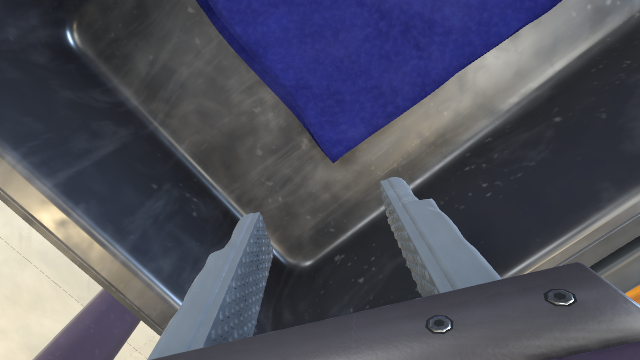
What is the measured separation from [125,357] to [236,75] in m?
1.426

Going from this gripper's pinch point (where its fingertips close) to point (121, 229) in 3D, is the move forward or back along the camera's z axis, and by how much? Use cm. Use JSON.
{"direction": "forward", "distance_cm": 8.2}

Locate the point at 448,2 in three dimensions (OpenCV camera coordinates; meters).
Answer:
(0.117, -0.161, 0.332)

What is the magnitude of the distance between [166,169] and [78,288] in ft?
4.033

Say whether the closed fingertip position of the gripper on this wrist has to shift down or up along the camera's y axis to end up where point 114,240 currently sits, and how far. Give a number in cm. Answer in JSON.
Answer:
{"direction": "down", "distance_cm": 2.3}

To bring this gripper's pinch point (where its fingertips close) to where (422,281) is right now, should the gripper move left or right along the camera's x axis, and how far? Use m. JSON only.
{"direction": "right", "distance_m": 0.028}

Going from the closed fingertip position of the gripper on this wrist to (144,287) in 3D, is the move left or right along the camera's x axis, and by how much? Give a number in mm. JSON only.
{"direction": "left", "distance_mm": 128}

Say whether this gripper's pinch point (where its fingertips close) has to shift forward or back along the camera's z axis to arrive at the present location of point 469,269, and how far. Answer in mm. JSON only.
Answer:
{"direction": "back", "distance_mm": 92}

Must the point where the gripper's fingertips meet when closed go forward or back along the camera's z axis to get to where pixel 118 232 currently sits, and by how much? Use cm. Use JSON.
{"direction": "forward", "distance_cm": 7.8}

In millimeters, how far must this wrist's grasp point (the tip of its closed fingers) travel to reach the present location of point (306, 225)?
226

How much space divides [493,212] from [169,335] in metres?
0.274

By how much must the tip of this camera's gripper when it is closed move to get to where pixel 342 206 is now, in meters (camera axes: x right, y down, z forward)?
(0.022, 0.010, 0.216)

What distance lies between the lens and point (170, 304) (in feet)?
0.872

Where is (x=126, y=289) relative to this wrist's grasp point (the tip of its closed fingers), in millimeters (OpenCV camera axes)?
(-141, 59, 77)

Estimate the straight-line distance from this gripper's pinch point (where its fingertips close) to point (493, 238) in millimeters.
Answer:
169

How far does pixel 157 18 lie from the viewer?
0.345 metres

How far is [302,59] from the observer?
347mm

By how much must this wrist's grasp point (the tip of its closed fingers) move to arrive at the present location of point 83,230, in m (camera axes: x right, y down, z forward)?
(-0.163, 0.015, 0.063)

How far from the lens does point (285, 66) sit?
13.73 inches

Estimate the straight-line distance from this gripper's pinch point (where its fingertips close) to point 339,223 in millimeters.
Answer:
225
